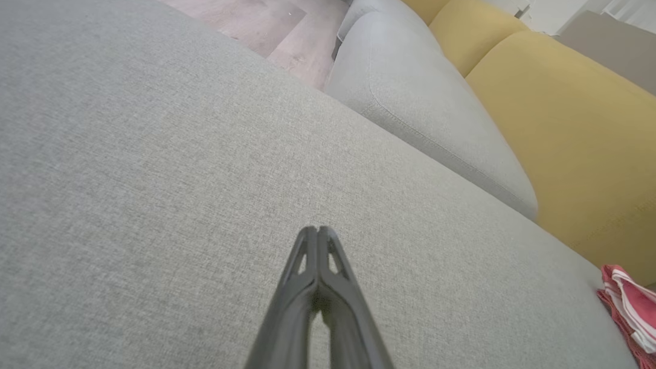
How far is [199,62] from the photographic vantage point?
0.285 meters

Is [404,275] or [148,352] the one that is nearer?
[148,352]

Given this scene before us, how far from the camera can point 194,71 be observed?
0.267 meters

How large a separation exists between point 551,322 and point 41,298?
390 mm

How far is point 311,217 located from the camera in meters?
0.211

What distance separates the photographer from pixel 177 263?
144 millimetres

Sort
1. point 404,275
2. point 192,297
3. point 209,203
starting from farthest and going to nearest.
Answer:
point 404,275, point 209,203, point 192,297

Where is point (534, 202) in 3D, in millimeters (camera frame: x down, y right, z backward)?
(45, 521, -750)

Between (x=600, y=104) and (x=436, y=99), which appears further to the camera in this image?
(x=600, y=104)

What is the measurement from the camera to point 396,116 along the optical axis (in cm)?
62.5

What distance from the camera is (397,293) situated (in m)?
0.203

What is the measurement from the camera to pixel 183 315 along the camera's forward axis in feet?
0.427

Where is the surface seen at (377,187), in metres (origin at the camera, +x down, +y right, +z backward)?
(0.003, 0.046, -0.282)

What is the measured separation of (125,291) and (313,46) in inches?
71.66

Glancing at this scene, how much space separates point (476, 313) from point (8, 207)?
0.303 m

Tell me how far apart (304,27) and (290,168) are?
1.920 m

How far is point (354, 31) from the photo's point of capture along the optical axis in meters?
1.340

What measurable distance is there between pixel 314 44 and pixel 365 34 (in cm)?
74.9

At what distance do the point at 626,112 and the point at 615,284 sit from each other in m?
0.585

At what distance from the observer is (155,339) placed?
0.389 ft

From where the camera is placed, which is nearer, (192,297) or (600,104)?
(192,297)

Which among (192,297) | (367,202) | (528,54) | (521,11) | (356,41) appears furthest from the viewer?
(521,11)

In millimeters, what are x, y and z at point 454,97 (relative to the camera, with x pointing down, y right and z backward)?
(-242, 353, -858)
